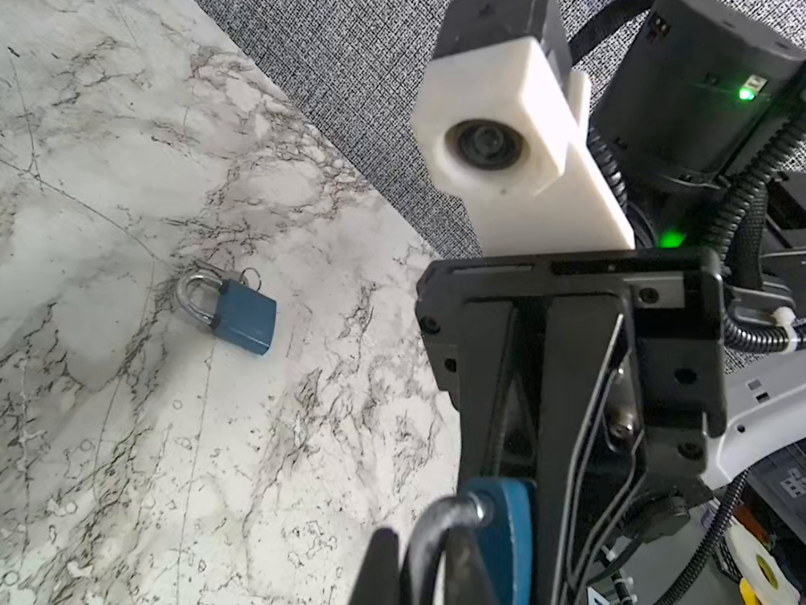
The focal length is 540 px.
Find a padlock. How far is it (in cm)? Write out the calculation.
Location: (240, 322)
Opposite edges: (183, 278), (272, 335)
Size in the image = √((272 − 183)² + (335 − 278)²) = 106 px
Physical size ≈ 7.3 cm
Depth = focal length × physical size / size in the image = 540 × 7.3 / 106 = 37.2 cm
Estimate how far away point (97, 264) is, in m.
0.333
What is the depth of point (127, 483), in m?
0.271
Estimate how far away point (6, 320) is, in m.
0.278
